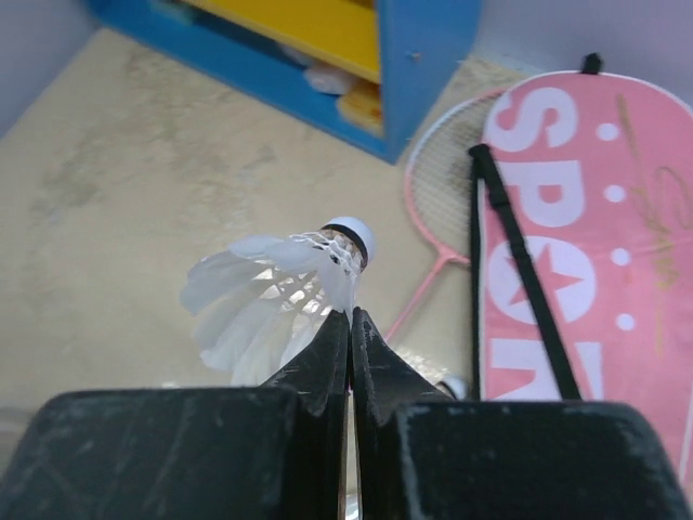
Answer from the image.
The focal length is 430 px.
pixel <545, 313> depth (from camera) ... 16 in
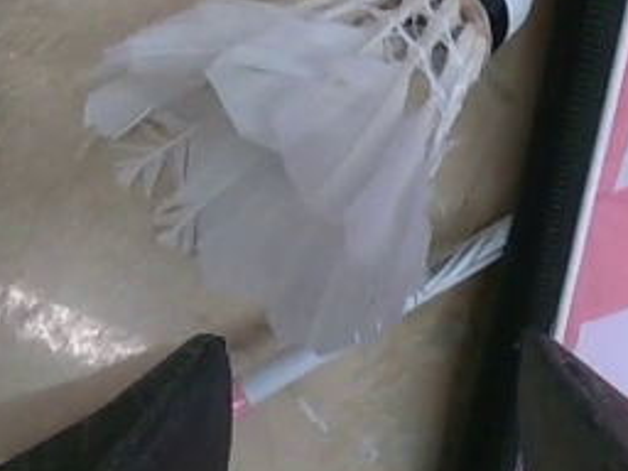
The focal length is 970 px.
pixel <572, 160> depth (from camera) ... 7 in
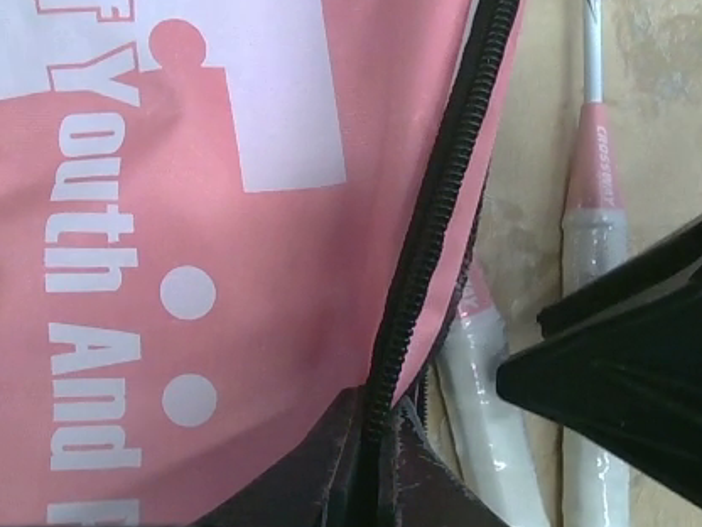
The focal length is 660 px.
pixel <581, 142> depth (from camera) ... 10 in
